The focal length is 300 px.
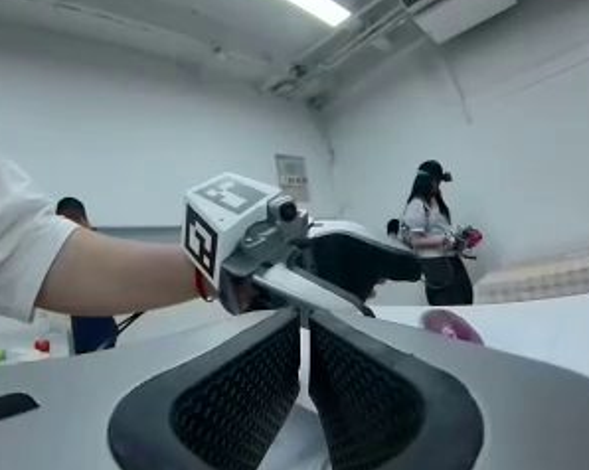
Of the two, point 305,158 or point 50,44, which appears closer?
point 50,44

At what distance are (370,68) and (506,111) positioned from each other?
5.289 ft

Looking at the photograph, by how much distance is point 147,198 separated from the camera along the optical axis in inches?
91.50

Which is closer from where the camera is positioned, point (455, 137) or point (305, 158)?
point (455, 137)

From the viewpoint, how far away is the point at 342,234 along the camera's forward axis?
0.875 feet

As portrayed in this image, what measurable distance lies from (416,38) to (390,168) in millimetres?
1450

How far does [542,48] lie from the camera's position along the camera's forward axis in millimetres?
1763

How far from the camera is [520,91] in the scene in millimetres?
2010

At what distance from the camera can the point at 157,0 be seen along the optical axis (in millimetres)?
1888

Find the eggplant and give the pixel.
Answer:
(449,326)

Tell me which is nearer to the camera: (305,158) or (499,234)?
(499,234)

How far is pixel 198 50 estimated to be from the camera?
2.326 m

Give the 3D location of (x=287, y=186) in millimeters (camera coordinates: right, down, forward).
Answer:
(-78, -524, 3240)

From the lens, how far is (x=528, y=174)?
2.132m

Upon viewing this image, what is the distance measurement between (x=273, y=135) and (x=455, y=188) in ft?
6.549

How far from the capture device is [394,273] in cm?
24.6

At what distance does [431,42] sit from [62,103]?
3505 millimetres

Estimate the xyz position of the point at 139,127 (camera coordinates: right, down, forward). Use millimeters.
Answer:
(-1348, -872, 2283)
